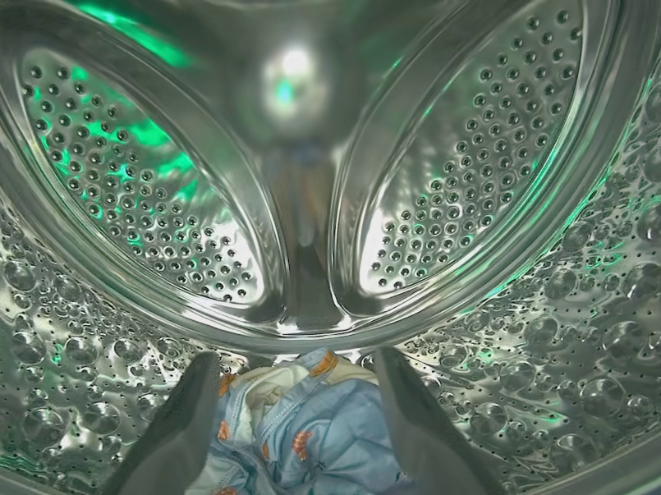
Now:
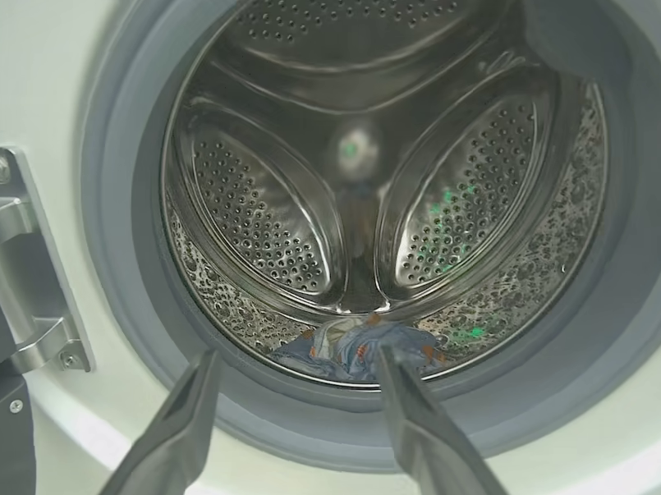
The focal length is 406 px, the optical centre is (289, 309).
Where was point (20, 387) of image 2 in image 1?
out of view
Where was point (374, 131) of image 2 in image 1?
[322, 50]
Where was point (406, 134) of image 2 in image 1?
[377, 54]
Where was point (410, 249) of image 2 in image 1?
[382, 242]
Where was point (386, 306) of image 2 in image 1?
[347, 323]
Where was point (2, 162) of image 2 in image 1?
out of view
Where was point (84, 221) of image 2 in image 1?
out of view
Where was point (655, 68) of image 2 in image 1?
out of view
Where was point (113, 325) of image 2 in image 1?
out of view
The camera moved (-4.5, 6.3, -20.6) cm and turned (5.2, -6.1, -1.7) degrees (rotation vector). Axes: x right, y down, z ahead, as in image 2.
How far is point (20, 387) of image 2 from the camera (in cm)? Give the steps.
Match in image 1: out of view, so can't triangulate
Estimated depth ≈ 22.9 cm
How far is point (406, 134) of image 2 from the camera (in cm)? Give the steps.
Match in image 1: (377, 54)
Lens distortion: small
Corrected for the turn = (377, 54) rotated by (-5.2, 6.1, 1.7) degrees = (425, 99)
Parallax in y = 99 - 134 = -35 px
Pixels from centre = 99 - 309 = -210 px
Depth = (focal length · move down - pixels from centre · move ahead) / parallax = (406 · 6.3 - (-210) · (-20.6)) / (-35) = (2557.8 - 4326) / (-35) = -1768.2 / (-35) = 50.5 cm
